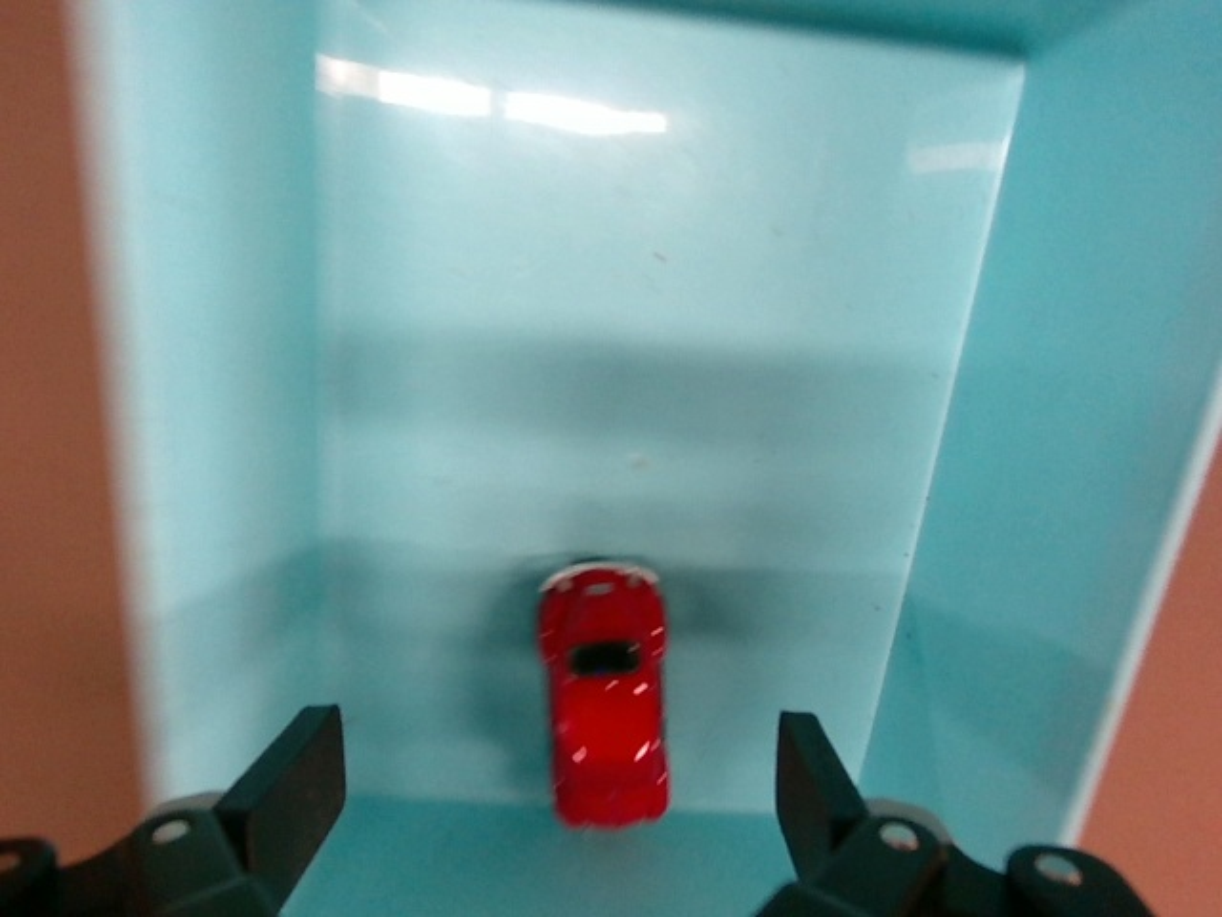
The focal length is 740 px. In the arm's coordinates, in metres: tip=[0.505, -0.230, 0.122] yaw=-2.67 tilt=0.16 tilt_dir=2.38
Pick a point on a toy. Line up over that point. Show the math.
Toy: pixel (600, 610)
Where the gripper would land: (566, 556)
Error right in the image ≈ 0.011 m
Error up in the image ≈ -0.010 m
Image right, in the arm's axes = (cos(yaw), sin(yaw)) = (cos(-2.67), sin(-2.67)) = (-0.891, -0.454)
Image up, in the arm's axes = (-sin(yaw), cos(yaw)) = (0.454, -0.891)
Move = error right × image right + error up × image up = 0.011 × (-0.891, -0.454) + (-0.010) × (0.454, -0.891) = (-0.014, 0.004) m
New position = tip + move = (0.505, -0.230) + (-0.014, 0.004) = (0.491, -0.226) m
Distance to move = √((-0.014)² + 0.004²) = 0.015 m
Lined up before the move (within 0.02 m)? 0.015 < 0.02, so yes
